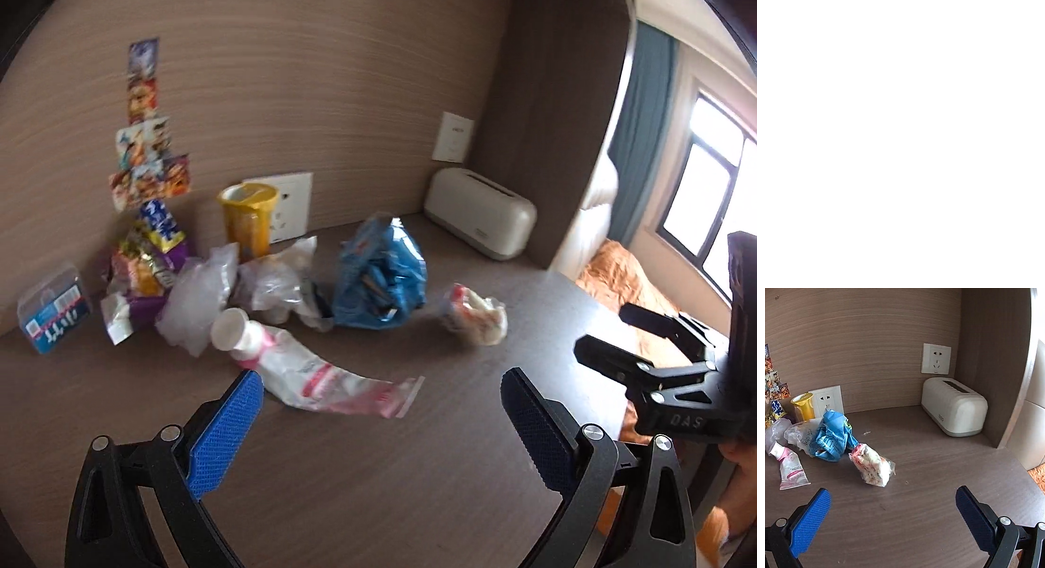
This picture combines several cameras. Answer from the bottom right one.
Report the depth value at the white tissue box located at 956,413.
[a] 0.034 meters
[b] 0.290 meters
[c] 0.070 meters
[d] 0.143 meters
b
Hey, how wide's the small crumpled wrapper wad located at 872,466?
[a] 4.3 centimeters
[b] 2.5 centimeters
a
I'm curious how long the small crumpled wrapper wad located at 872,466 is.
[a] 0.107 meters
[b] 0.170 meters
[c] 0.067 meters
c
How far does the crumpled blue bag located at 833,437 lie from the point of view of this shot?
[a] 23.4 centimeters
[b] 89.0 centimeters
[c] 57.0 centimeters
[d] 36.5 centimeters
a
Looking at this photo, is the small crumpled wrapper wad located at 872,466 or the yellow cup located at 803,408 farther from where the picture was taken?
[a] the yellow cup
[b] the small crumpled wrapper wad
a
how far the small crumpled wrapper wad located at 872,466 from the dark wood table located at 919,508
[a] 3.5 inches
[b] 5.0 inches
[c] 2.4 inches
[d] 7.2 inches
a
